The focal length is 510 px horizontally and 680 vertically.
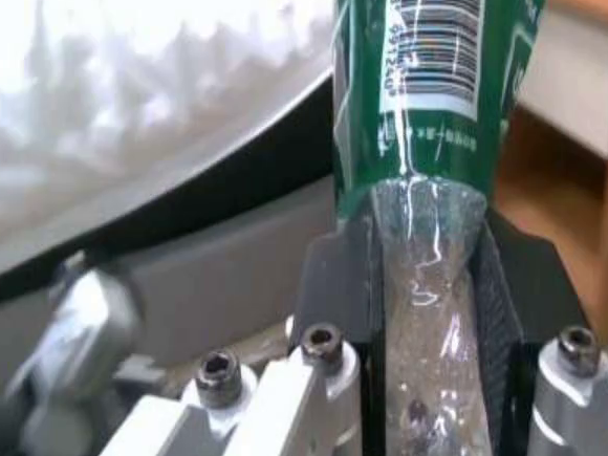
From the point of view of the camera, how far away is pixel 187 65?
29.81 inches

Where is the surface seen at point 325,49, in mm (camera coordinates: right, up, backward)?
(35, 208, -799)

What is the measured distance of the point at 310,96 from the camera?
890mm

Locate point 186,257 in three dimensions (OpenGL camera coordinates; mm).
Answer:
(-199, -38, -913)

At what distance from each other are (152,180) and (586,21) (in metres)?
0.653

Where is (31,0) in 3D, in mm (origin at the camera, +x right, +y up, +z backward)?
(-343, 218, -705)

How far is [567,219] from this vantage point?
3.183 ft

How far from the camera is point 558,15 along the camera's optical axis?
0.713 meters

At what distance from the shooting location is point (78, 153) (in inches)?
29.48

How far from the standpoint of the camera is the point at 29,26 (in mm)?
703

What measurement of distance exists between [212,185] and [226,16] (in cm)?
22.8

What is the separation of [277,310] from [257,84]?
35.6 centimetres

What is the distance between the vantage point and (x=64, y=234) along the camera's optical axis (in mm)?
798

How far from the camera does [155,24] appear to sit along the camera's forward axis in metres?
0.734

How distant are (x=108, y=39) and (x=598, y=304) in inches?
31.34

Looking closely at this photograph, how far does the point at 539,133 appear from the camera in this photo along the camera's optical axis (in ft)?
3.611
